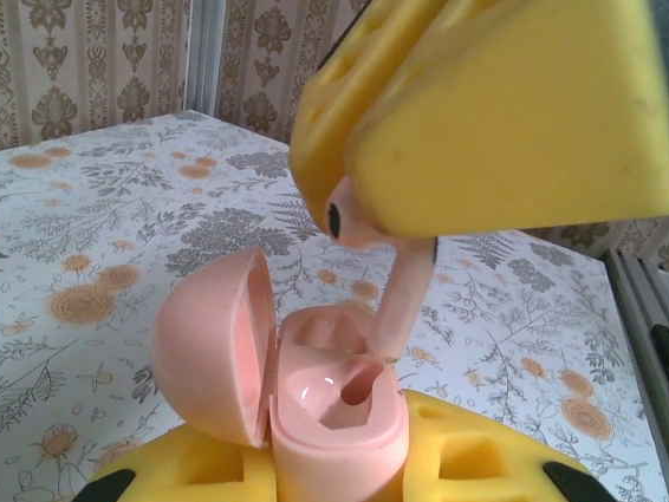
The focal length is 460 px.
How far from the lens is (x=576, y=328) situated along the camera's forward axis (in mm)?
476

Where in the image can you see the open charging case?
(331, 424)

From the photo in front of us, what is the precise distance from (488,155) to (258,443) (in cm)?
4.9

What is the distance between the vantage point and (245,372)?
63 mm

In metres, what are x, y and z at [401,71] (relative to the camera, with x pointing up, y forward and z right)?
(0.025, 0.063, 0.009)

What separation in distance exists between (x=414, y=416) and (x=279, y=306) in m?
0.326

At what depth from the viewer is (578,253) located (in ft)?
2.129

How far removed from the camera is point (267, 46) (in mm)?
761

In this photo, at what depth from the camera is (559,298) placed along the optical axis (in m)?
0.526

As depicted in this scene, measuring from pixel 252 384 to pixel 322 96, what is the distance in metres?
0.051

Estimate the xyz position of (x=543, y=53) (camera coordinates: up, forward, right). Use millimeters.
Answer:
(21, 49, 22)

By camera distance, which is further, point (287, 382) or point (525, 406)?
point (525, 406)

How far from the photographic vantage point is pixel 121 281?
14.75 inches

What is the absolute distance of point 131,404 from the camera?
28.0 centimetres

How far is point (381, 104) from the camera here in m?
0.060

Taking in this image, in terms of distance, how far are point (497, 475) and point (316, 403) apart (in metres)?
0.028

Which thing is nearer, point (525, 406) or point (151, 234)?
point (525, 406)

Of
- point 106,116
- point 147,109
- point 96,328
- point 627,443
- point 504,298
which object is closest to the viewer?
point 96,328
